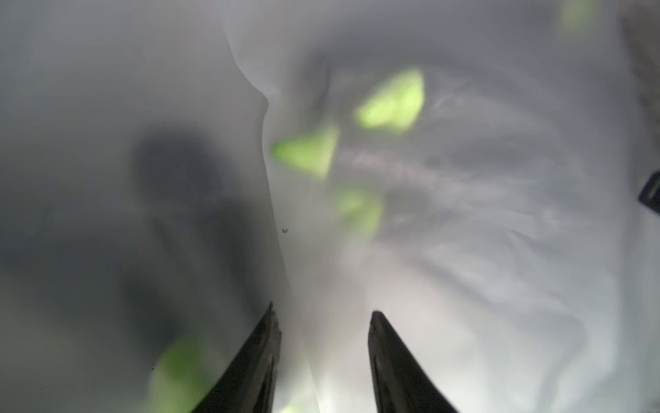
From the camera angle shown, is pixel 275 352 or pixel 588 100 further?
pixel 588 100

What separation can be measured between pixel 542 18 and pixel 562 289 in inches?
6.43

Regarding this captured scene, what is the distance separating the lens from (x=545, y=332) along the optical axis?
141mm

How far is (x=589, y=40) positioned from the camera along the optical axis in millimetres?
154

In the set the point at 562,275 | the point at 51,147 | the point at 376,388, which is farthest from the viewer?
the point at 562,275

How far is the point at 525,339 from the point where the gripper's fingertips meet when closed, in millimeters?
134

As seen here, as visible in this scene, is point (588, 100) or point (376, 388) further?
point (588, 100)

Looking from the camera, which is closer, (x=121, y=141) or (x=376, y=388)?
(x=376, y=388)

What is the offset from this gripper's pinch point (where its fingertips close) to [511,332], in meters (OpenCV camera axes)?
(0.113, 0.027, 0.044)

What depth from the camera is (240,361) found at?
0.224 feet

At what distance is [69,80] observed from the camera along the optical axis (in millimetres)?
123

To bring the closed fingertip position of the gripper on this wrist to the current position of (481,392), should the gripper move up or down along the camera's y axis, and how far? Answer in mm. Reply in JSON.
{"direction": "down", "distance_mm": 60}

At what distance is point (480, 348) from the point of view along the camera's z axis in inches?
5.43

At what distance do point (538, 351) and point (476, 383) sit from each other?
43 mm

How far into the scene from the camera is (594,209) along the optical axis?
0.480 ft

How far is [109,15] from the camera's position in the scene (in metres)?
0.13

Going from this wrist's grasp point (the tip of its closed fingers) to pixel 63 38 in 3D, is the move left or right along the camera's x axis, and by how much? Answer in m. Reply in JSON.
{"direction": "left", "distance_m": 0.141}

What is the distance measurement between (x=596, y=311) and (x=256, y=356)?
0.21 metres

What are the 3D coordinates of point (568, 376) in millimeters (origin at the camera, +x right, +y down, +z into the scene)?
(151, 105, 143)

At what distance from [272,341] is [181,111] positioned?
0.12 meters

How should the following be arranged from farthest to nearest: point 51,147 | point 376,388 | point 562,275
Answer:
point 562,275 > point 51,147 > point 376,388

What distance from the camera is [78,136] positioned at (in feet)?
0.41

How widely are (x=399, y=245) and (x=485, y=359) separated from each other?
8.2cm

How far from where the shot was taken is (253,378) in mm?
66

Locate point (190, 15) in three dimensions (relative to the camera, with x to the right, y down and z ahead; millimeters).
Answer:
(-75, -95, 130)

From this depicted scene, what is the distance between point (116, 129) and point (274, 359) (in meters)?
0.14

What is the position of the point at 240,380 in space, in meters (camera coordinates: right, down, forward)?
(-0.023, 0.047, 0.062)
